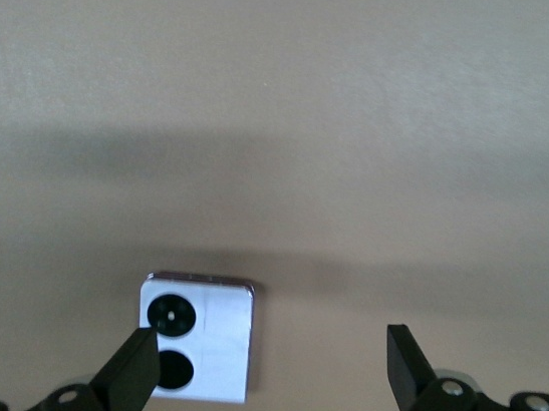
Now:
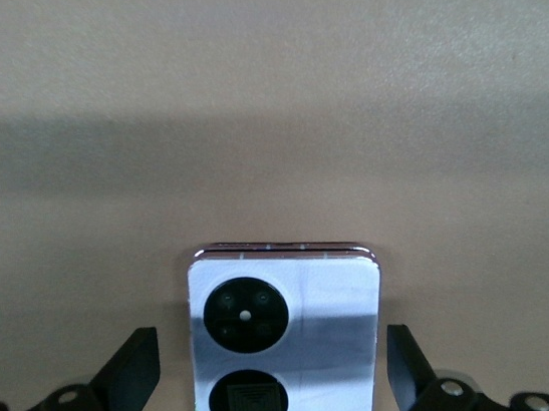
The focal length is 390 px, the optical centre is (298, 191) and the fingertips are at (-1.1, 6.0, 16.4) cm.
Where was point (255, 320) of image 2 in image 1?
[176, 319]
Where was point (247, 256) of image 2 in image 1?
[175, 282]
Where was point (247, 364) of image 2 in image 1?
[170, 345]
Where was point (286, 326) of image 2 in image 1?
[194, 324]
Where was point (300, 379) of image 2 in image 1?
[202, 358]
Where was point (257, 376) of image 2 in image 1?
[175, 355]
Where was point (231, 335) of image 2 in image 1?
[162, 326]
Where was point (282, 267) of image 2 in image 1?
[194, 290]
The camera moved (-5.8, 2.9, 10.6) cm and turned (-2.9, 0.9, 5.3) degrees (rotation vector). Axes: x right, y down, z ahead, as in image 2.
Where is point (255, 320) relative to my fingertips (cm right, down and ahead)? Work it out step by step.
In image 1: (176, 319)
Lens distortion: small
Without the rotation = (176, 319) rotated by (2.9, -0.9, -5.3) degrees = (183, 309)
Disparity in x = 183 - 255 = -72 px
Pixels from centre = 183 - 298 = -115 px
Depth = (focal length * move right - pixels from centre * move ahead) / disparity = (390 * (-5.8) - (-115) * 10.6) / (-72) = (-2262 - (-1219)) / (-72) = -1043 / (-72) = 14.5 cm
Right of the camera = (x - centre x) * depth / focal length = (255 - 298) * 14.5 / 390 = -1.6 cm
Down from the camera = (y - centre y) * depth / focal length = (320 - 191) * 14.5 / 390 = 4.8 cm
From the fingertips = (right, down, depth) - fingertips = (-1.6, 4.8, 14.5) - (-1.1, 6.0, 16.4) = (-0.5, -1.2, -1.9) cm
If I closed now, would that point be between the fingertips? maybe
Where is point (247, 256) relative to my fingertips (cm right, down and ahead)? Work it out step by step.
In image 1: (175, 282)
Lens distortion: small
Without the rotation = (175, 282) rotated by (2.9, -0.9, -5.3) degrees = (178, 273)
Disparity in x = 178 - 247 = -69 px
Pixels from centre = 178 - 298 = -120 px
Depth = (focal length * move right - pixels from centre * move ahead) / disparity = (390 * (-5.8) - (-120) * 10.6) / (-69) = (-2262 - (-1272)) / (-69) = -990 / (-69) = 14.3 cm
Right of the camera = (x - centre x) * depth / focal length = (247 - 298) * 14.3 / 390 = -1.9 cm
Down from the camera = (y - centre y) * depth / focal length = (256 - 191) * 14.3 / 390 = 2.4 cm
From the fingertips = (right, down, depth) - fingertips = (-1.9, 2.4, 14.3) - (-1.1, 6.0, 16.4) = (-0.8, -3.6, -2.1) cm
If I closed now, would that point be between the fingertips? no
